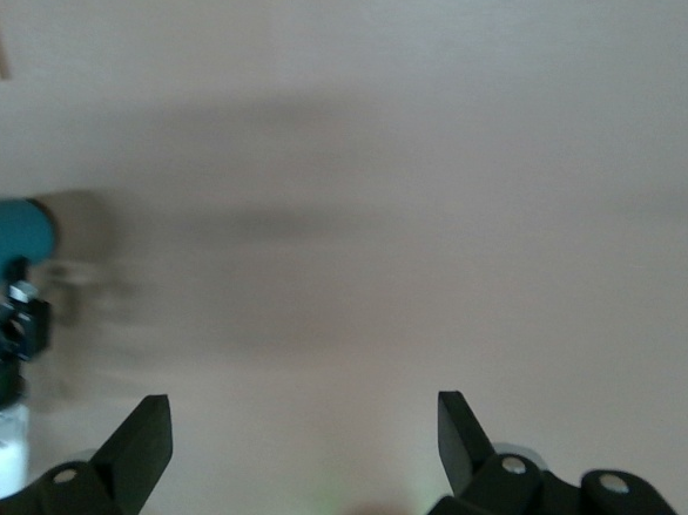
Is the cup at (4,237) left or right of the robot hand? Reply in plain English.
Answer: The answer is left.
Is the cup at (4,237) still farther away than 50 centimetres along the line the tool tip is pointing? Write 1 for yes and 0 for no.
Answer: 0
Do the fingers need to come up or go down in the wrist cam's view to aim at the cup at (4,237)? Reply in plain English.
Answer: Should be up.
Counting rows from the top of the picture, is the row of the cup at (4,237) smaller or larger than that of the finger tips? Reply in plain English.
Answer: The row number is smaller for the cup at (4,237).
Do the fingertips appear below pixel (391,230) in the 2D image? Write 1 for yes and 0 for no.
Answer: 1.
